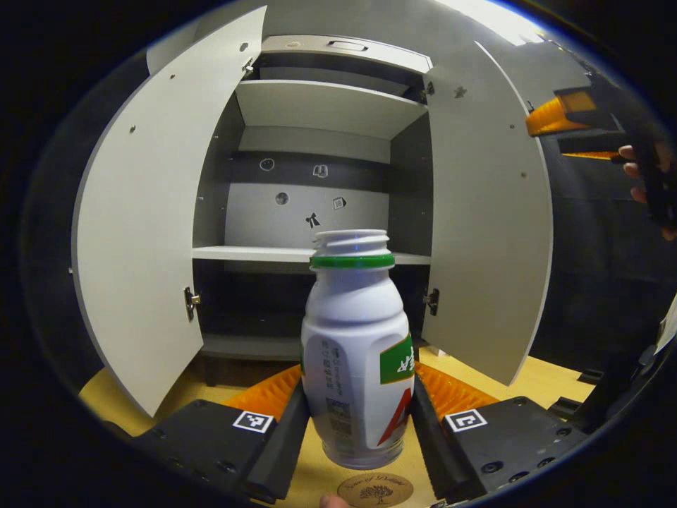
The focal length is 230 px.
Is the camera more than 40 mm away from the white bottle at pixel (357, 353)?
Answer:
yes
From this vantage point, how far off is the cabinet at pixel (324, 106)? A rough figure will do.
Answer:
Maybe 49 cm.
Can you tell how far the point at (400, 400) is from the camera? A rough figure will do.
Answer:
Maybe 9 cm.
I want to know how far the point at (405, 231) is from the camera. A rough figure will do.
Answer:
Looks like 59 cm.
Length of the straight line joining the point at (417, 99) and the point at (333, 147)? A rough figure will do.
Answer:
I'd say 32 cm.
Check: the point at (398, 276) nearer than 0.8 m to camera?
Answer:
yes
